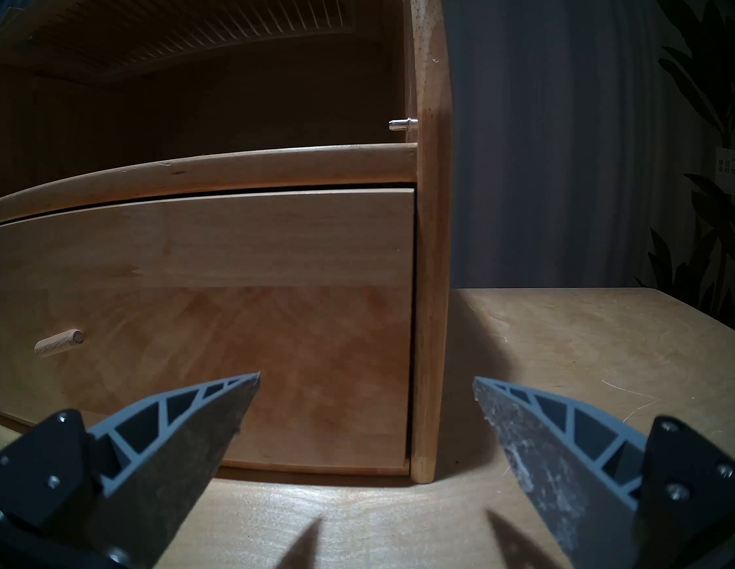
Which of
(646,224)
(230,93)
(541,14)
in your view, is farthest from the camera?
(646,224)

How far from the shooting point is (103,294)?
0.135 meters

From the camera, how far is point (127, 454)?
5.5 centimetres

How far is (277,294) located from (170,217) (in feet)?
0.177

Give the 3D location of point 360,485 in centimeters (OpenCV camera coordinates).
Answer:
(-0.4, 10.9, 16.3)

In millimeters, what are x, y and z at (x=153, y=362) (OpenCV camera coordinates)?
(-105, 38, 145)

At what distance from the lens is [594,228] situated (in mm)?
930

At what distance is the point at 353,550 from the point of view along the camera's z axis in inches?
5.02

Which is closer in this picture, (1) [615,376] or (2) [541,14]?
(1) [615,376]

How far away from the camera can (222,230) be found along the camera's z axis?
124mm

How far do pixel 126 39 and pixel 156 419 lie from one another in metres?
0.380

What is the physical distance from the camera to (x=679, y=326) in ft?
1.096

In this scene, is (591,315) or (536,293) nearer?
(591,315)

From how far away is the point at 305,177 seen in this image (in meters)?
0.121

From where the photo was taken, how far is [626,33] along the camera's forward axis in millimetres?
765

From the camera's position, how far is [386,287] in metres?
0.128

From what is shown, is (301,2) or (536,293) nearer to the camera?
(301,2)

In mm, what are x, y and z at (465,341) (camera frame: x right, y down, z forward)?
(100, 59, 321)

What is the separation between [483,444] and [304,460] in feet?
0.363

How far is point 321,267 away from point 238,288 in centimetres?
3.7

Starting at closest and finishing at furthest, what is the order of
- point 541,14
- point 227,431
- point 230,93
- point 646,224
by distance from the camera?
point 227,431, point 230,93, point 541,14, point 646,224

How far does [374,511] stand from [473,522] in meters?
0.049

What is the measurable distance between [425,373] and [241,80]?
48.3cm
